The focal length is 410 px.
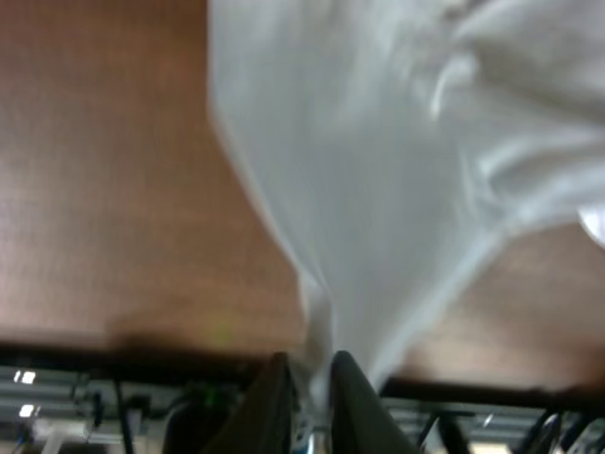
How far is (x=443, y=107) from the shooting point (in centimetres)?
28.4

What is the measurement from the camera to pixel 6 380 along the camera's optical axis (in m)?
0.338

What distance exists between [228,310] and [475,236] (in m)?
0.214

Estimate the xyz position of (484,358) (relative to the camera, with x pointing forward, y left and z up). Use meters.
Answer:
(0.402, -0.183, -0.132)

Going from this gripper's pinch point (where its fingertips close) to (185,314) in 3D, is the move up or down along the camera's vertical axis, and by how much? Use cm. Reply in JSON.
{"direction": "down", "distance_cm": 3.9}

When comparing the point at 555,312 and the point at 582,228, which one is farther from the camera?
the point at 555,312

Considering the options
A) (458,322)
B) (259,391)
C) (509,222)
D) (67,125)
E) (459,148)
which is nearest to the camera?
(259,391)

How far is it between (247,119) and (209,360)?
0.218m

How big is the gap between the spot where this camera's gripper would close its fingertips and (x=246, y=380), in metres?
0.298

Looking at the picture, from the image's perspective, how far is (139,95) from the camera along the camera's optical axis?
0.264 metres

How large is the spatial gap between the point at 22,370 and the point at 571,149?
467 mm

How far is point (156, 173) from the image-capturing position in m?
0.288

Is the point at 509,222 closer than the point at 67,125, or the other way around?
the point at 67,125

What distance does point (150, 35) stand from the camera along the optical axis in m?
0.249

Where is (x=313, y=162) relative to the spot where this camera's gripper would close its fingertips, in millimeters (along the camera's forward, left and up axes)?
(199, -6, 80)

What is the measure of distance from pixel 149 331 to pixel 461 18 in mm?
334

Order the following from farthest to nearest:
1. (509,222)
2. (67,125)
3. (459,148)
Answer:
(509,222), (459,148), (67,125)

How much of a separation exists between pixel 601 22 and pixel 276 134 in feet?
0.764

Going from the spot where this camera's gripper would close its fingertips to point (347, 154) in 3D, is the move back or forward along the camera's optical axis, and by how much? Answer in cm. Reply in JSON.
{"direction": "forward", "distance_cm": 19.9}

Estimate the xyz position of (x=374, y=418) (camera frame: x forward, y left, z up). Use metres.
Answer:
(0.063, -0.011, -0.030)

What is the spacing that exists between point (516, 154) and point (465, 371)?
0.228 m

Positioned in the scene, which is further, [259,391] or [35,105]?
[35,105]

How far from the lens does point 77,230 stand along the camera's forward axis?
0.990 feet

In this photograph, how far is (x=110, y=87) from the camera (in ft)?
0.854

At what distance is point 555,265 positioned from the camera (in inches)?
14.04

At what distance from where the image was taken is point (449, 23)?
0.854 ft

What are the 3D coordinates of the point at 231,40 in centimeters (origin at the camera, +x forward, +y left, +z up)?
(25.4, 4.4, 11.5)
